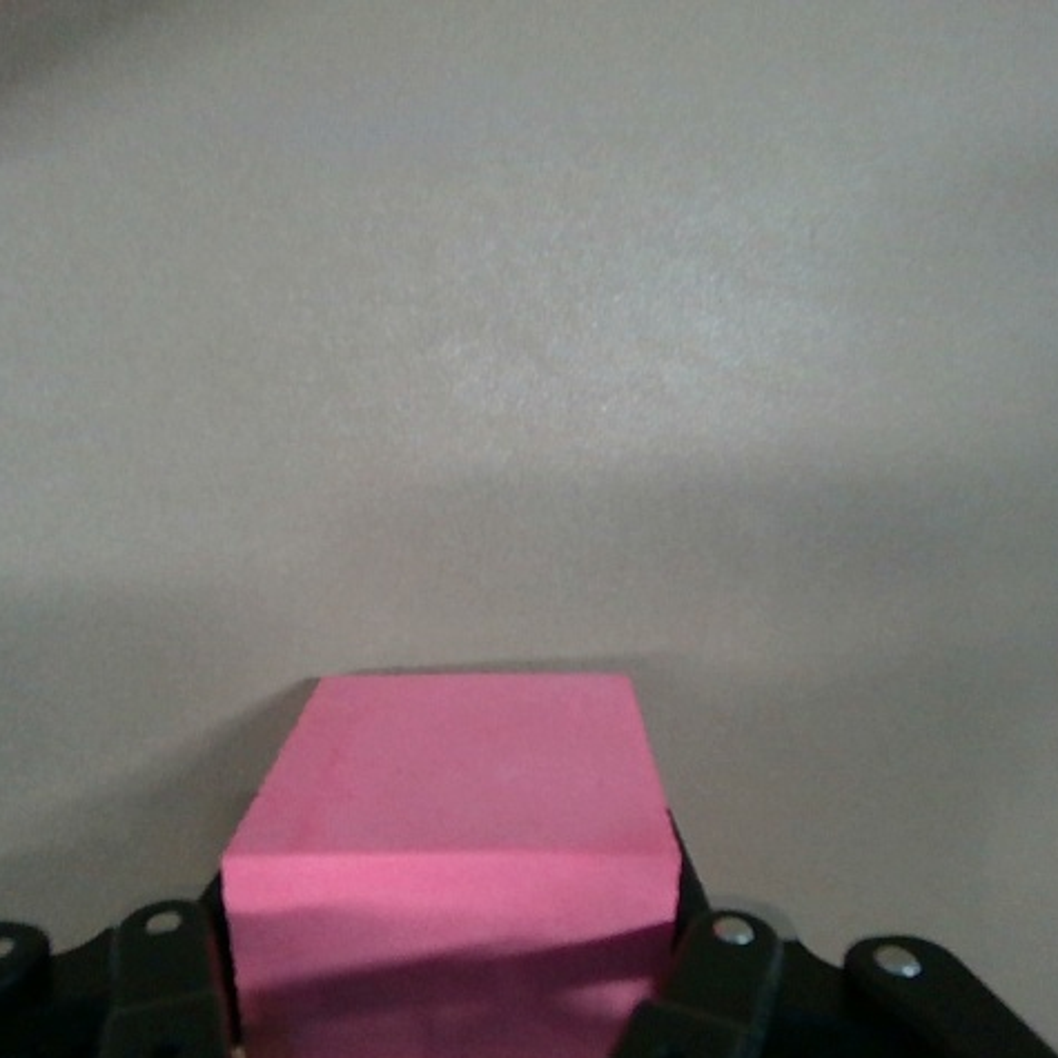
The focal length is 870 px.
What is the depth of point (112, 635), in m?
0.164
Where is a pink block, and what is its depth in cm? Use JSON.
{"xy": [451, 869], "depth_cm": 11.1}
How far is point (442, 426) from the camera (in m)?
0.179
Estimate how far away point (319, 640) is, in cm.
17.5
